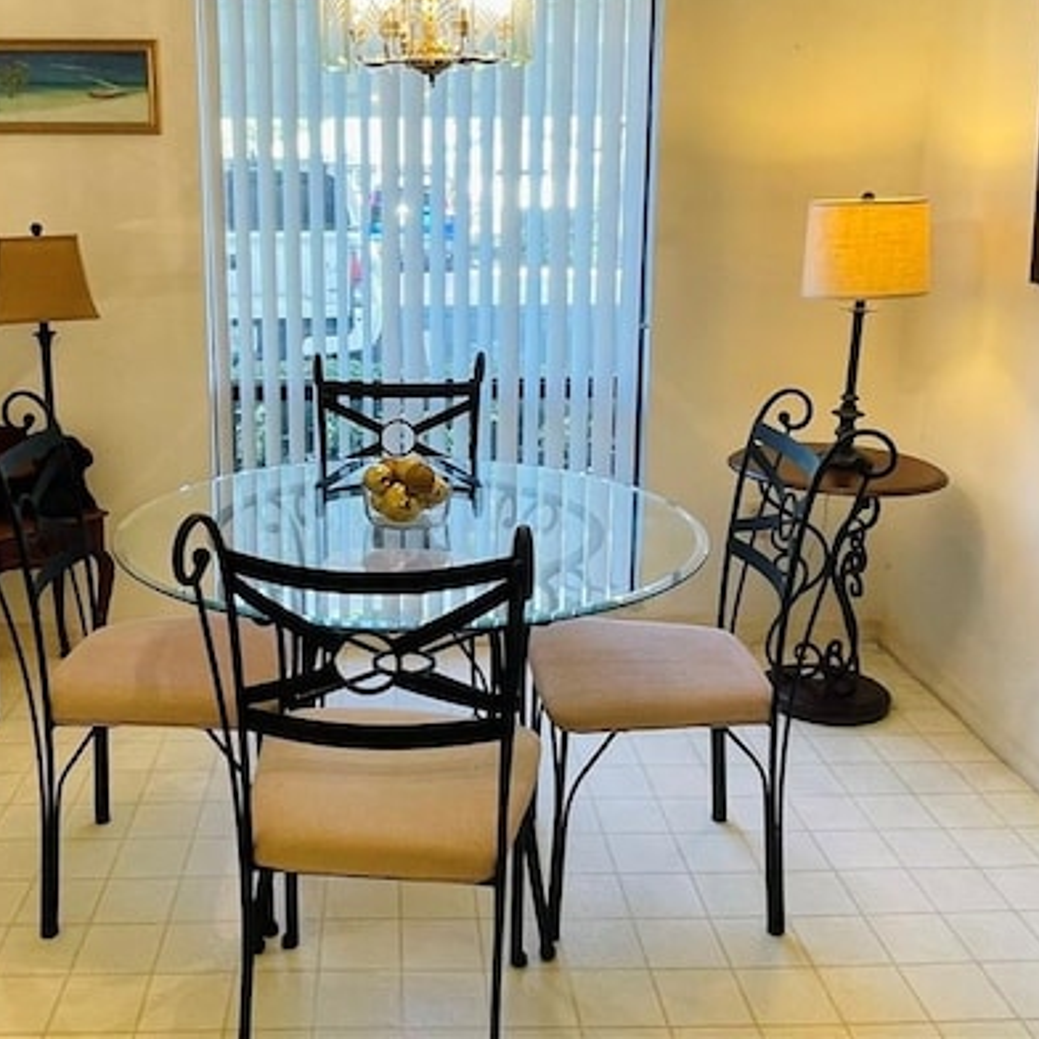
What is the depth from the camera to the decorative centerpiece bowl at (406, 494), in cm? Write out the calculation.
Opposite edges: (362, 490), (451, 490)
Real size across the view ≈ 19.2 cm
Size in the image = 451 - 362 = 89 px
Focal length ≈ 1100 px
Distance from the camera = focal length · real size / size in the image = 1100 · 19.2 / 89 = 237.3 cm
